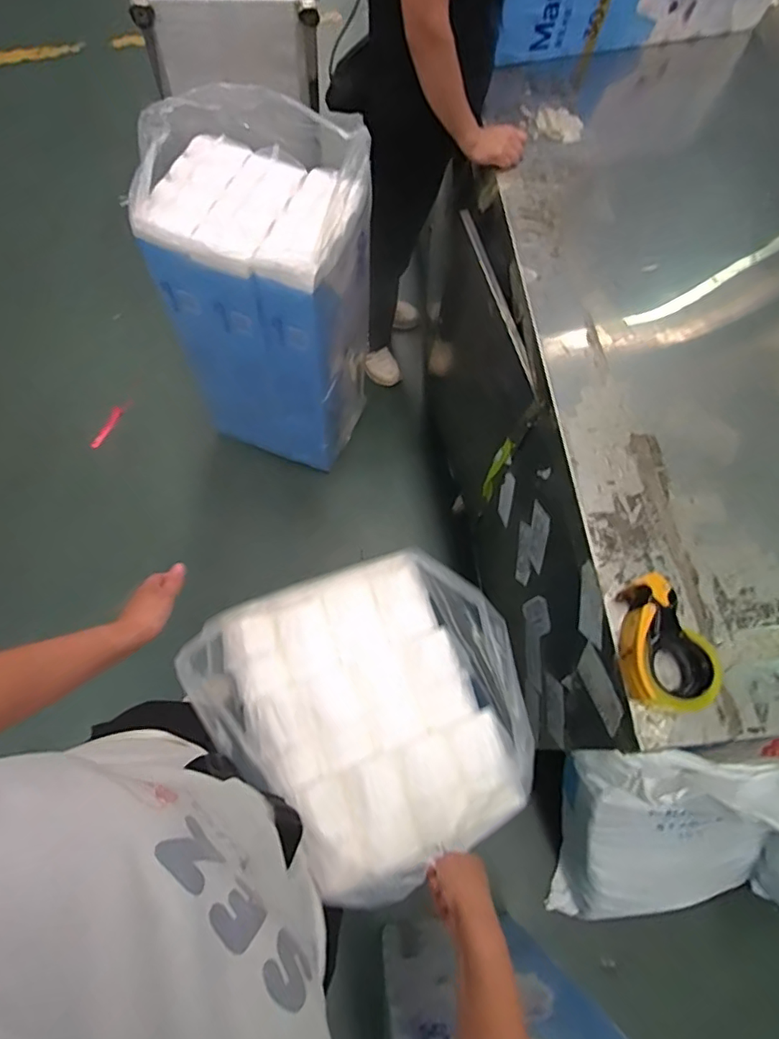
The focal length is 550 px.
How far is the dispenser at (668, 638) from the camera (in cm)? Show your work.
Edge pixels: (662, 575), (663, 712)
True size ~ 18.7 cm
Size in pixels = sqrt((663 - 662)**2 + (712 - 575)**2) = 137 px
Distance from the camera = focal length * true size / size in pixels = 550 * 18.7 / 137 = 75.1 cm
